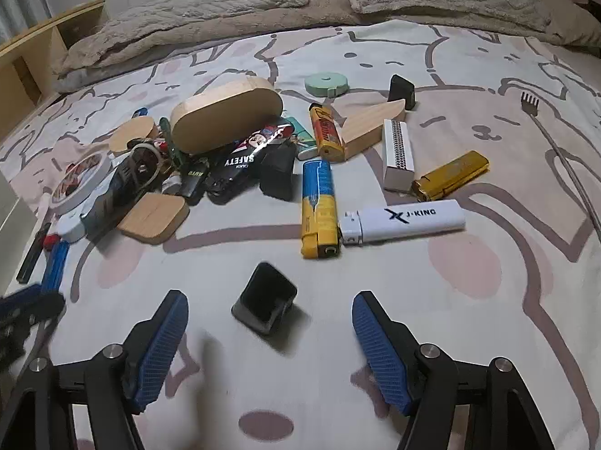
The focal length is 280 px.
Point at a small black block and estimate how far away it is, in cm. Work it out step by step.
Pixel: (265, 299)
Opposite edges: (246, 286), (285, 313)
Size in the image = sqrt((285 - 246)^2 + (313 - 286)^2) = 47 px
Actual size ≈ 2.2 cm
Distance from the camera = focal length * actual size / size in the image = 280 * 2.2 / 47 = 13.1 cm
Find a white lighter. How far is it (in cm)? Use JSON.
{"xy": [403, 222], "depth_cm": 14.4}
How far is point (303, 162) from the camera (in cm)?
21.2
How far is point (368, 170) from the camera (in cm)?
18.9
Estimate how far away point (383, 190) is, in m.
0.174
